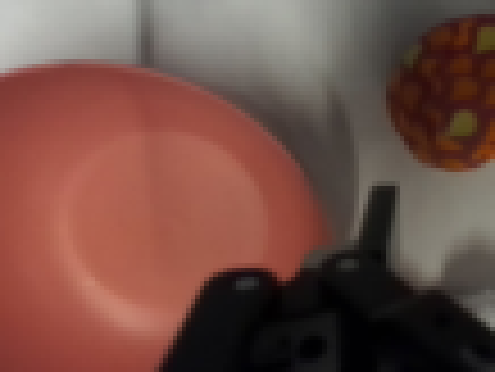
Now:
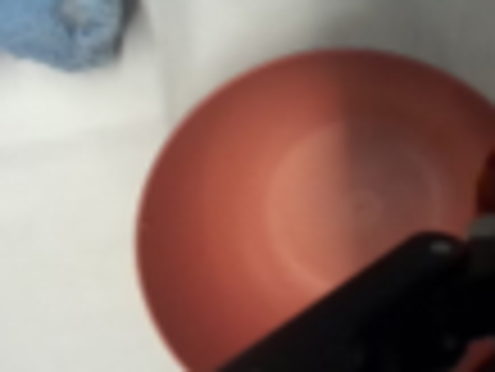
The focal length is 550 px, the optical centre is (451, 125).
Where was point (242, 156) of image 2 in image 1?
[18, 168]
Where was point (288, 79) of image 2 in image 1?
[52, 91]
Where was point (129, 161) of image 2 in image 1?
out of view
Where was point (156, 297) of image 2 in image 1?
out of view
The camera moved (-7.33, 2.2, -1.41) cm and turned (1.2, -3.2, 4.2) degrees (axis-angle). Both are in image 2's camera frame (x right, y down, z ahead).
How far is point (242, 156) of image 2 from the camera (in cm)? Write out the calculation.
In image 1: (18, 168)
Lens distortion: small
Without the rotation = (18, 168) rotated by (-1.2, 3.2, -4.2) degrees = (69, 207)
Disparity in x = 69 - 242 = -173 px
Pixels from centre = 69 - 451 = -382 px
Depth = (focal length · move right - pixels from centre · move ahead) / disparity = (550 · (-7.33) - (-382) · (-1.41)) / (-173) = (-4031.5 - 538.62) / (-173) = -4570.12 / (-173) = 26.4 cm
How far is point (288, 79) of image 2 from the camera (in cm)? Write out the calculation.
In image 1: (52, 91)
Lens distortion: small
Without the rotation = (52, 91) rotated by (-1.2, 3.2, -4.2) degrees = (96, 131)
Disparity in x = 96 - 288 = -192 px
Pixels from centre = 96 - 451 = -355 px
Depth = (focal length · move right - pixels from centre · move ahead) / disparity = (550 · (-7.33) - (-355) · (-1.41)) / (-192) = (-4031.5 - 500.55) / (-192) = -4532.05 / (-192) = 23.6 cm
